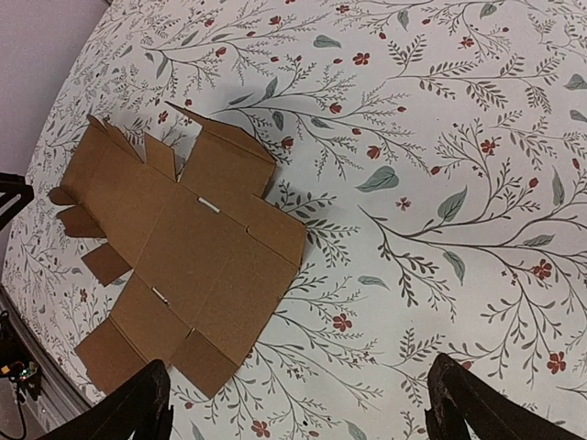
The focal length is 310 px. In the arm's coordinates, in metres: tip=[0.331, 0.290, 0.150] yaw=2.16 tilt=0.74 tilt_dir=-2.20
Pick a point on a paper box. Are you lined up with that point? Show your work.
Paper box: pixel (213, 252)
Going straight down, the gripper lands at: (354, 330)
Offset right in the image: about -0.123 m
Offset up in the image: about 0.068 m
Image right, in the arm's axes = (cos(yaw), sin(yaw)) = (cos(2.16), sin(2.16)) = (-0.556, 0.831)
Image up, in the arm's axes = (-sin(yaw), cos(yaw)) = (-0.831, -0.556)
Move = offset right * image right + offset up * image up = -0.123 * (-0.556, 0.831) + 0.068 * (-0.831, -0.556) = (0.012, -0.140) m
New position = tip + move = (0.331, 0.290) + (0.012, -0.140) = (0.343, 0.150) m
Length of the move = sqrt(0.012^2 + (-0.140)^2) = 0.141 m
Lined up (within 0.02 m)? 0.141 >= 0.02, so no
